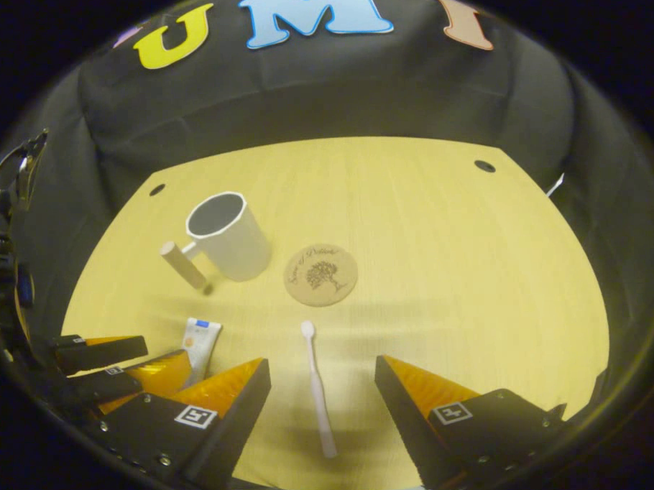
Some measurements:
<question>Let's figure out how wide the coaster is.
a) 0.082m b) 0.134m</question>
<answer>a)</answer>
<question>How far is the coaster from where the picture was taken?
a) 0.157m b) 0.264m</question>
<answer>b)</answer>
